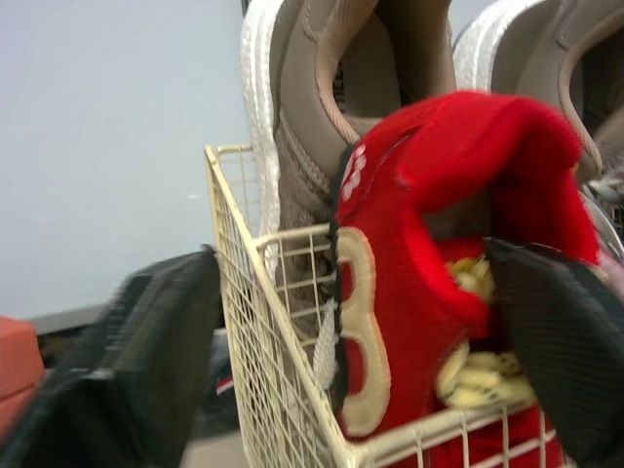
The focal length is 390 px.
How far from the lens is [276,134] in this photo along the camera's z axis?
17.6 cm

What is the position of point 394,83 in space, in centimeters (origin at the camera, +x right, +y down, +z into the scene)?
(3.9, -7.1, 18.6)

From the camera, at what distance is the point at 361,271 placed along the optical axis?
0.359 ft

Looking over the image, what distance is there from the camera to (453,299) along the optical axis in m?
0.090

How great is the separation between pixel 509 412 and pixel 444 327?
0.036m

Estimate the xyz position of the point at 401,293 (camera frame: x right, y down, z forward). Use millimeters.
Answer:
(22, 16, 97)

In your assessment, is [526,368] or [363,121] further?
[363,121]

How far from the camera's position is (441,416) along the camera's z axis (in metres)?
0.100

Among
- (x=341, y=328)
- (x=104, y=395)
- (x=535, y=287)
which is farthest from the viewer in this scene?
(x=341, y=328)

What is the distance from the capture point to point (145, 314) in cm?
6.3

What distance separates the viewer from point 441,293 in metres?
0.090

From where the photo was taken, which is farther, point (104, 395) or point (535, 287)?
point (535, 287)

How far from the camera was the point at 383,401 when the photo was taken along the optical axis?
10.8 centimetres

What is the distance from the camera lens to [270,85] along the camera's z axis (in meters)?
0.172

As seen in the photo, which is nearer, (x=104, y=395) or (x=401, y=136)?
(x=104, y=395)

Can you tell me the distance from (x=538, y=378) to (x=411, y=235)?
40mm

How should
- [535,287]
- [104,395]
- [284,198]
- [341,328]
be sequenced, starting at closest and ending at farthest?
[104,395]
[535,287]
[341,328]
[284,198]

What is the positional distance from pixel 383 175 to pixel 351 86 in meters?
0.093

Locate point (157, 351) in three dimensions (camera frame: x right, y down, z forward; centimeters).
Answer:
(-2.5, 1.9, 6.0)

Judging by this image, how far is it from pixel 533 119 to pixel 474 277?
4.0 cm

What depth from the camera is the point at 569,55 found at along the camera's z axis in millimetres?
193

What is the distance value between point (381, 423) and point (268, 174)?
0.116 m

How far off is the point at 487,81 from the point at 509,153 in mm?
152
